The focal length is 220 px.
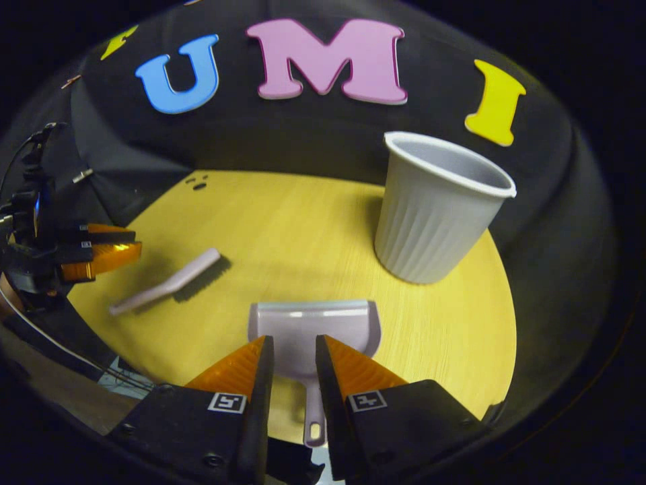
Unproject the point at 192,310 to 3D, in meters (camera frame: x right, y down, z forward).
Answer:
(-0.248, 0.149, 0.340)

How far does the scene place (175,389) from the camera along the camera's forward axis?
2.17 inches

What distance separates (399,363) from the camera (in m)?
0.285

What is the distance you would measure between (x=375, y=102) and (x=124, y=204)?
1.033 meters

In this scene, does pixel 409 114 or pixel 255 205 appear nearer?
pixel 409 114

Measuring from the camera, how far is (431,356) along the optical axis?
0.294 metres

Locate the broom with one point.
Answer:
(169, 283)

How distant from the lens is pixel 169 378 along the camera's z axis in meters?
0.227

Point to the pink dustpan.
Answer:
(311, 329)

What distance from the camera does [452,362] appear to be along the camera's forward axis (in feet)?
0.926

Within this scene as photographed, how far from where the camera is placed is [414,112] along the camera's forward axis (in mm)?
419

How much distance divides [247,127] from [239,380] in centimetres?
70.2

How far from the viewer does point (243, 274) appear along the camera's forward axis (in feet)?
1.385

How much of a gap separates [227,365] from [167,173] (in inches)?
37.27

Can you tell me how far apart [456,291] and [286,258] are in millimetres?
389

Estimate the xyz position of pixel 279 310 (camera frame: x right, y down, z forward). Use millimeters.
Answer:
(-68, 126, 329)

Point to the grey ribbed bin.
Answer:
[435,208]

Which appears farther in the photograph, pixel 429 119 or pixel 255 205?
pixel 255 205

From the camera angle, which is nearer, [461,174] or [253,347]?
[253,347]

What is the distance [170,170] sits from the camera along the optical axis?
27.45 inches
